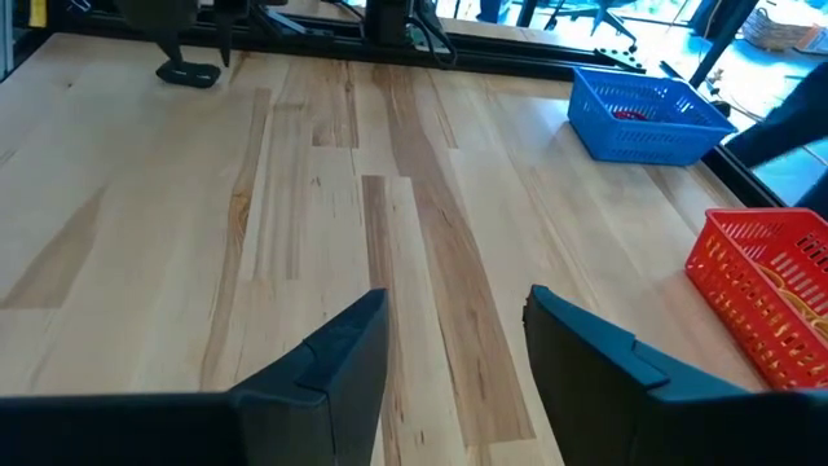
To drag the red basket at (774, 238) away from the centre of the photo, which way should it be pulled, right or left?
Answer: right
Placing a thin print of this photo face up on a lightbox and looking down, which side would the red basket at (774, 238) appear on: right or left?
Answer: right
